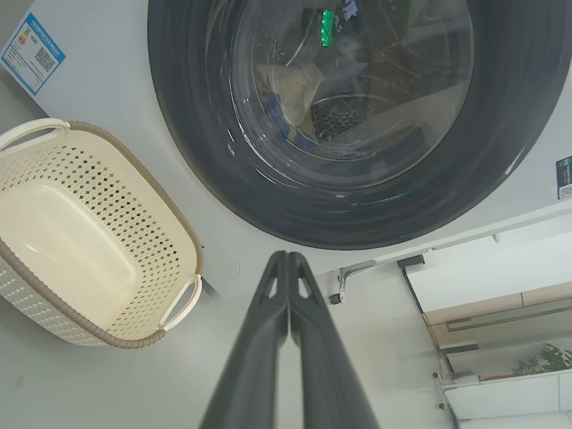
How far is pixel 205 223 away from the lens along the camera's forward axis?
0.49 m

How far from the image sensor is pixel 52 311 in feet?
0.91

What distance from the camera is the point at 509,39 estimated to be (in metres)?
0.30

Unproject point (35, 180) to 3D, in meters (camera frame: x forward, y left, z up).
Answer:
(0.389, 0.348, 0.048)

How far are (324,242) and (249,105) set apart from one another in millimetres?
220

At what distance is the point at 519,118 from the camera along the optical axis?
329 mm

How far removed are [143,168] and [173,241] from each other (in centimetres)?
11.5

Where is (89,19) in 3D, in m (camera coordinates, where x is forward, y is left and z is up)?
(0.355, 0.245, 0.244)

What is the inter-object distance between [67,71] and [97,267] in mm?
285

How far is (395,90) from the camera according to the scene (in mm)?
385

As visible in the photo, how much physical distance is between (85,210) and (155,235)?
11.5 cm

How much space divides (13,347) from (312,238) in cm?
40.7

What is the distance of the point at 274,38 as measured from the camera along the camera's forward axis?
373 millimetres

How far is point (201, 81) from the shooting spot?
1.169 feet

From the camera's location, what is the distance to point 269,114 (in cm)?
41.2

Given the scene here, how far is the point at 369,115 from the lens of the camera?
41.0 cm

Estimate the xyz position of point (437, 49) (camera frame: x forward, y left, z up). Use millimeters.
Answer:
(344, -179, 195)

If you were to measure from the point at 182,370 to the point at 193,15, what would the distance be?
603 mm
